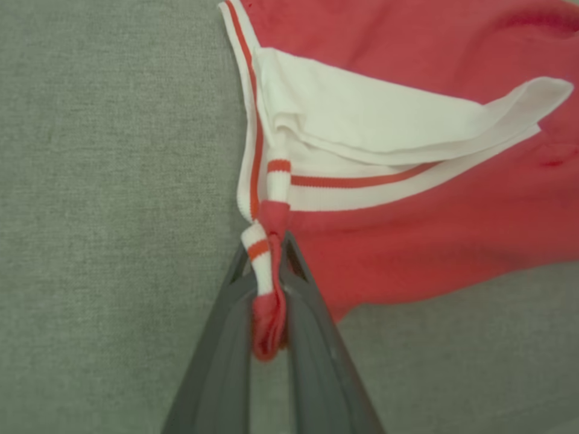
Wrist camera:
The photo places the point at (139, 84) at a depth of 134 mm.
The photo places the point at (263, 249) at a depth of 90 mm.
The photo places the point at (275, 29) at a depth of 166 mm.
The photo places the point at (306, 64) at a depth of 146 mm.
